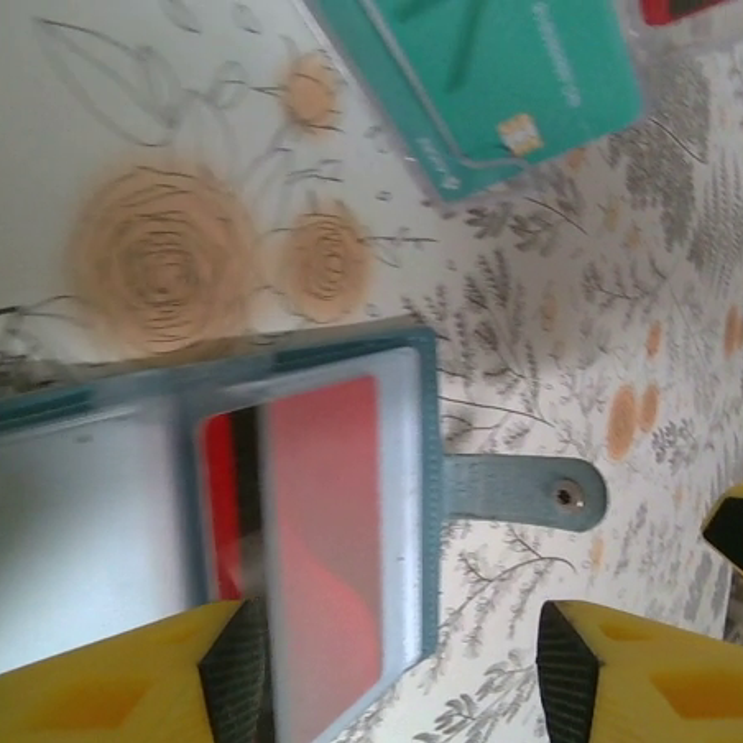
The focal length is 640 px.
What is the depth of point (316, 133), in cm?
14.7
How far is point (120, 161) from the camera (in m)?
0.113
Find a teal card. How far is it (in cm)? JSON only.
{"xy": [490, 86], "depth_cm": 15.2}
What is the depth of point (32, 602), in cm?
10.1
